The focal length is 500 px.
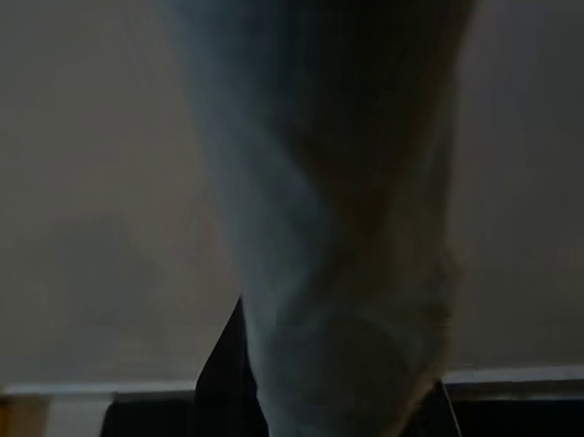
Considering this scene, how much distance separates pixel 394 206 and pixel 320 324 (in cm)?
1.5

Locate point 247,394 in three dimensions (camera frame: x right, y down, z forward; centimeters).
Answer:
(-0.6, 2.4, 6.7)

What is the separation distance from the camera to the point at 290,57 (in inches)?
1.72

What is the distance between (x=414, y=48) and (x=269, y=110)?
0.01 metres

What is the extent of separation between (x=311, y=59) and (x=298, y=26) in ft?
0.07

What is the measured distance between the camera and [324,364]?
0.186ft

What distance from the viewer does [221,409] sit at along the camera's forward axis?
6.5 cm

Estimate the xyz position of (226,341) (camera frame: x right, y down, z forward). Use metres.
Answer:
(-0.010, 0.019, 0.076)

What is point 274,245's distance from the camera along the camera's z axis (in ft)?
0.16

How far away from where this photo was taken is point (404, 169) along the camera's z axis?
47 millimetres

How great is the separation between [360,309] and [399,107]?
2.0 centimetres

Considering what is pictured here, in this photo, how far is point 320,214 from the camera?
4.6 centimetres

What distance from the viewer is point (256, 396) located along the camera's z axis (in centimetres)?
6.8

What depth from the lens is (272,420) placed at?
62 mm

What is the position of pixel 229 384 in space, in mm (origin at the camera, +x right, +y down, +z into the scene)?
(-9, 23, 68)

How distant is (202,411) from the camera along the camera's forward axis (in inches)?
2.59
